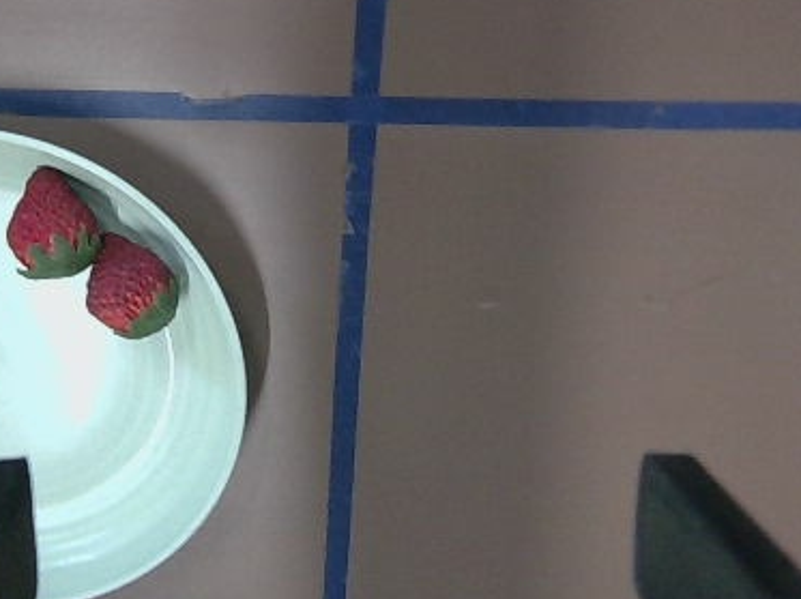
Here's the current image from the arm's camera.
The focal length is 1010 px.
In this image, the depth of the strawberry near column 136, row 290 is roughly 341 mm.
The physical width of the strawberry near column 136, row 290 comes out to 30 mm.
